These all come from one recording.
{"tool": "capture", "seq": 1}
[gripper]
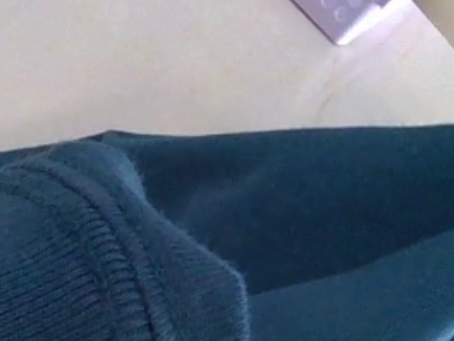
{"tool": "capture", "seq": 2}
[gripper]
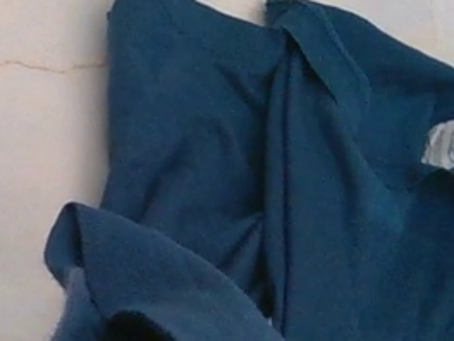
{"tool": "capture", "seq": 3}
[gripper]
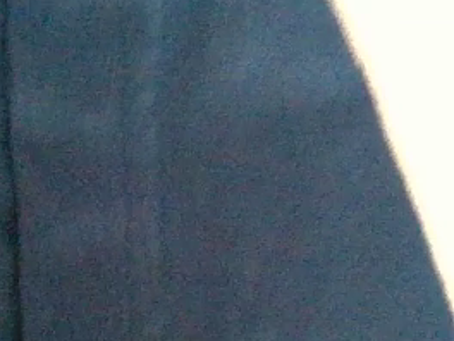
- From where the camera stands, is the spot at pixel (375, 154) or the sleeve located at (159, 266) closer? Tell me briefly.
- The closer one is the sleeve located at (159, 266).
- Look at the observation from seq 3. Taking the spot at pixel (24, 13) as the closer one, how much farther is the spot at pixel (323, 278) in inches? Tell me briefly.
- 1.1 inches.
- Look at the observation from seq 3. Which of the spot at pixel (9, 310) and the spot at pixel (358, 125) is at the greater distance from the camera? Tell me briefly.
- I think the spot at pixel (358, 125).
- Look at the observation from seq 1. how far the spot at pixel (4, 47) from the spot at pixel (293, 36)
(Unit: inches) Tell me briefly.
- Best guess: 9.3 inches.
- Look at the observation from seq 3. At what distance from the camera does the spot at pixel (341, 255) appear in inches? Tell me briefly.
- 5.3 inches, roughly.
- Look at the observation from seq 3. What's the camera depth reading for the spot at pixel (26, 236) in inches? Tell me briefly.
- Its depth is about 4.1 inches.
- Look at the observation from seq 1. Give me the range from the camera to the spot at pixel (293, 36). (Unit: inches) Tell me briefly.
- It's roughly 20.6 inches from the lens.
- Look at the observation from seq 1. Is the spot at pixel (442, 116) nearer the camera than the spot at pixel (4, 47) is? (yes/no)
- no
